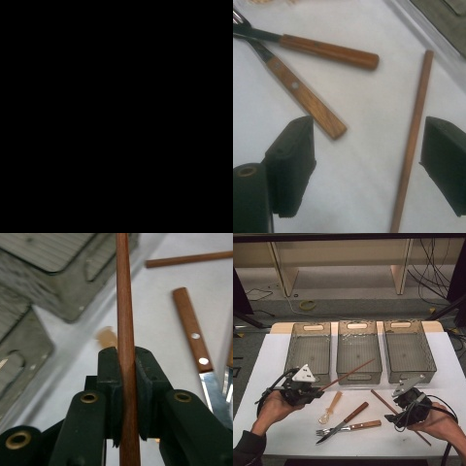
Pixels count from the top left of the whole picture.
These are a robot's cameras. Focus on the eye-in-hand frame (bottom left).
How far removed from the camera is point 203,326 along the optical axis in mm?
229

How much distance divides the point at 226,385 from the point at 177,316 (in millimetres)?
85

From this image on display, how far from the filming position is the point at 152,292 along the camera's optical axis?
0.248 meters

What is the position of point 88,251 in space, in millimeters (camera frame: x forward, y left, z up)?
(177, 24, 83)

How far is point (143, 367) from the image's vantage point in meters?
0.086

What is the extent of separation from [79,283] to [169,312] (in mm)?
105

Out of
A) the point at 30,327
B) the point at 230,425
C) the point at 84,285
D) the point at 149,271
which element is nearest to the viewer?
the point at 30,327

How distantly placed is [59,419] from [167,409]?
5.74 inches

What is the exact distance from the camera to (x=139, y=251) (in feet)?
0.901

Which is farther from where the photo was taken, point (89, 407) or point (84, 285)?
point (84, 285)

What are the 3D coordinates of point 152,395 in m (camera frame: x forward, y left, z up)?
(0.075, -0.012, -0.016)

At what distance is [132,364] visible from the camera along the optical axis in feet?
0.314

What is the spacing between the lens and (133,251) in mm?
274

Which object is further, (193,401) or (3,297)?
(3,297)

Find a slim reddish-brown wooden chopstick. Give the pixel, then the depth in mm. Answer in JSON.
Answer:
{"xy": [123, 306], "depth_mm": 115}

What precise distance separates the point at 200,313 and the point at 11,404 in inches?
8.41

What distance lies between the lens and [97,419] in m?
0.060

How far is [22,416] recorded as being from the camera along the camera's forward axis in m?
0.189
